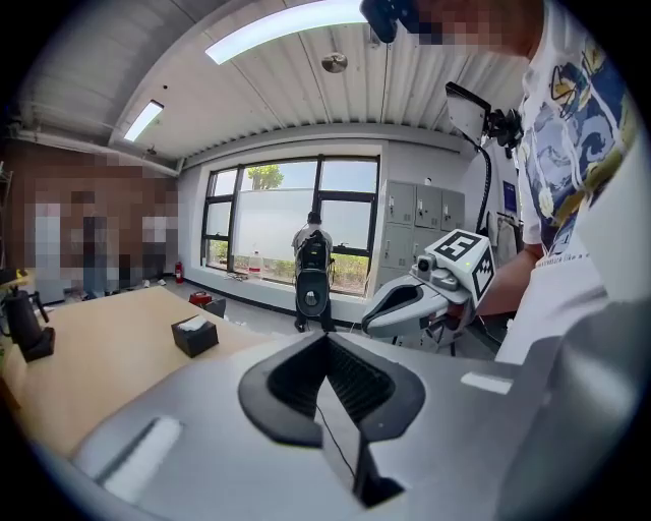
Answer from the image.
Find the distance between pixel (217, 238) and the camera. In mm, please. 2815 mm
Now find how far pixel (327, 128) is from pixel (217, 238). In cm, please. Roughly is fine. 289 cm
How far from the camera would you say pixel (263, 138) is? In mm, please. 2055 mm
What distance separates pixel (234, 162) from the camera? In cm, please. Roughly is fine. 249 cm
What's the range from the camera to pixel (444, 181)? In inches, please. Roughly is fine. 67 in
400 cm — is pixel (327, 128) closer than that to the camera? yep
